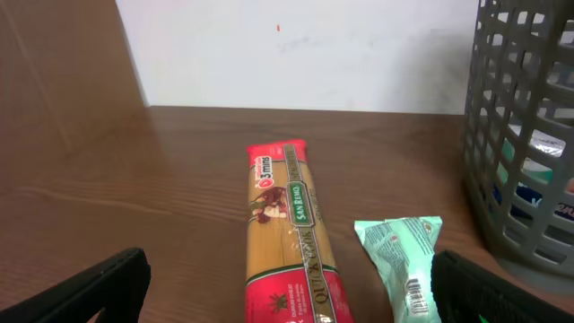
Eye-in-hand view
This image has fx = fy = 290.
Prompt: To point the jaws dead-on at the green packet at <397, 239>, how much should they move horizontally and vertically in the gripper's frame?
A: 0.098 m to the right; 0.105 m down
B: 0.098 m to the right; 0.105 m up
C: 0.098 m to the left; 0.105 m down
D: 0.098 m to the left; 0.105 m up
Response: A

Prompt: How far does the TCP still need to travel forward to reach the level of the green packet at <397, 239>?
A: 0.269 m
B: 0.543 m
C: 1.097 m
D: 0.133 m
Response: D

